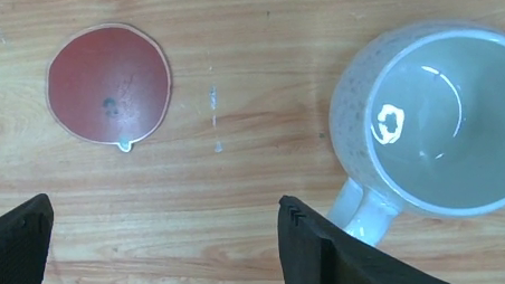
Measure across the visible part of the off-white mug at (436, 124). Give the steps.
Real size ≈ 8.6 cm
Opposite edges: (408, 25), (462, 216)
Apparent size = √((462 - 408)² + (216 - 25)²) = 198 px
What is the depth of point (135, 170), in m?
0.326
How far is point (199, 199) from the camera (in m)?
0.319
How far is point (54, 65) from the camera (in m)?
0.330
